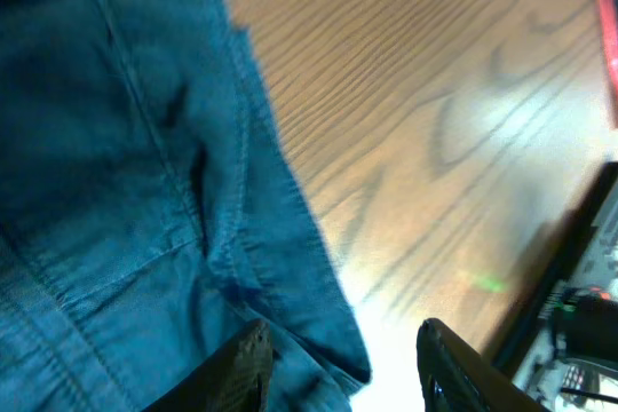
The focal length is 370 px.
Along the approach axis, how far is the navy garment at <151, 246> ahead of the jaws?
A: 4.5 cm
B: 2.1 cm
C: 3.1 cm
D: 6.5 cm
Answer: D: 6.5 cm
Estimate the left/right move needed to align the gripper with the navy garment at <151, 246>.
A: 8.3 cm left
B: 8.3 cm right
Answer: A: 8.3 cm left
